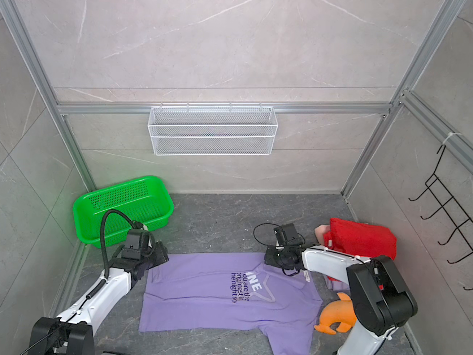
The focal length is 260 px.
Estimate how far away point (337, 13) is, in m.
0.735
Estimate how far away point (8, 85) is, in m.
0.733
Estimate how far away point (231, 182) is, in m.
1.211
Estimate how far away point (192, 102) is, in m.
0.927
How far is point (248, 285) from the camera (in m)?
0.939
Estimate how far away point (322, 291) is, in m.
0.923
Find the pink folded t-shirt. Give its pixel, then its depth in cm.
(320, 230), 107.3 cm
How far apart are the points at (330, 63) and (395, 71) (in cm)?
22.2
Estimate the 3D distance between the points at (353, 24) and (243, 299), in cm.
90.1
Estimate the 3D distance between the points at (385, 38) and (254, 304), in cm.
91.4
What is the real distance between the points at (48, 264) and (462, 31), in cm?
142.1
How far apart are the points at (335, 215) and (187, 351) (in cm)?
82.9
